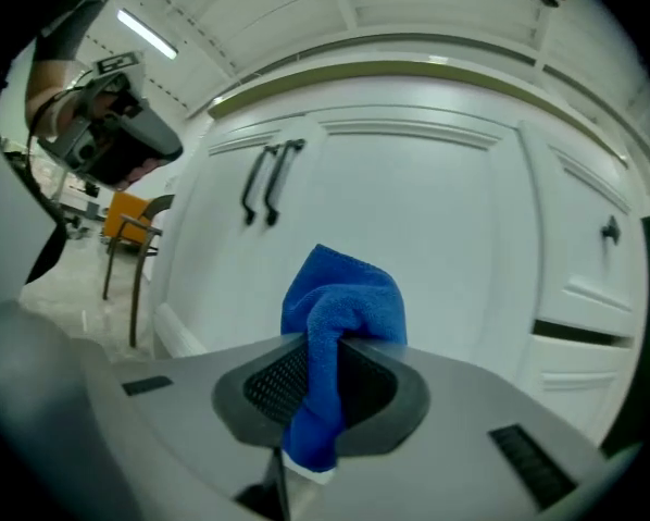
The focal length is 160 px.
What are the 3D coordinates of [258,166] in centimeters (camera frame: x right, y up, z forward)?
(-8.3, 11.5, 17.6)

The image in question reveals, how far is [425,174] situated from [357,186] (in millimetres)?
69

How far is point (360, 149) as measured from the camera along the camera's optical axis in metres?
0.16

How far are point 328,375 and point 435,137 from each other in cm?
23.9

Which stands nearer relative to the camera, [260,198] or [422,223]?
[422,223]

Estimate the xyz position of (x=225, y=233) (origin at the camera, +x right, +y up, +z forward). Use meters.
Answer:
(-0.144, 0.038, 0.214)

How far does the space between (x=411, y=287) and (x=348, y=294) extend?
6.2cm

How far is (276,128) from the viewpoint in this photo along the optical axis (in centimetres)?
21.0

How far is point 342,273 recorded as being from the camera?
111 millimetres

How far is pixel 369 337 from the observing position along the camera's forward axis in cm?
9.6

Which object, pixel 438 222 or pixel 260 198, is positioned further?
pixel 260 198

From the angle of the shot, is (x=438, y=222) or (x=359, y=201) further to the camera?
(x=359, y=201)

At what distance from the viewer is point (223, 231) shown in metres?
0.22

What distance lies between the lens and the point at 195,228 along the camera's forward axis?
0.25 meters

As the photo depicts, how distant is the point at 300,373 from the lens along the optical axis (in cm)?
8.7

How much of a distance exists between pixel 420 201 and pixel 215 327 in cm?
28.9

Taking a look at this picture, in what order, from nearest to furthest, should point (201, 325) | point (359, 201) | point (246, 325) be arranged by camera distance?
point (359, 201)
point (246, 325)
point (201, 325)

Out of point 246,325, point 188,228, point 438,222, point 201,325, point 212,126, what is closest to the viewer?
point 438,222

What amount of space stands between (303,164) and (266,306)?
16.9 centimetres

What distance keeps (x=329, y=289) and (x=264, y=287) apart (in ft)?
0.33

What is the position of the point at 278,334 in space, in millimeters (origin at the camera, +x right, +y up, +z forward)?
(-48, -77, 160)

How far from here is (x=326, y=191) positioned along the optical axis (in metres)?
0.17

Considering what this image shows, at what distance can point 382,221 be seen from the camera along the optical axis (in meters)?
0.14
